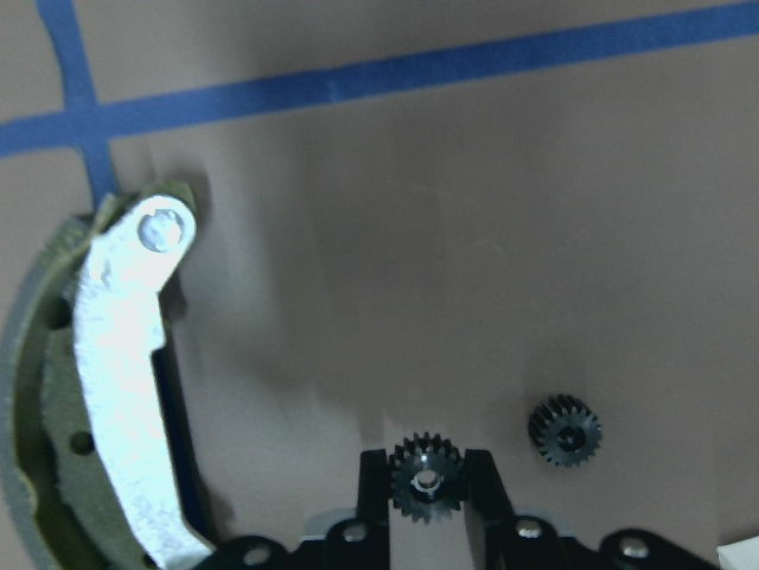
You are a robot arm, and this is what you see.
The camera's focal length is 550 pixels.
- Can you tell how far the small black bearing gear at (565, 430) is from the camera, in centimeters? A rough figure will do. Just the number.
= 19
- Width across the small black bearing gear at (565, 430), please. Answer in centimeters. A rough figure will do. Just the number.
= 2
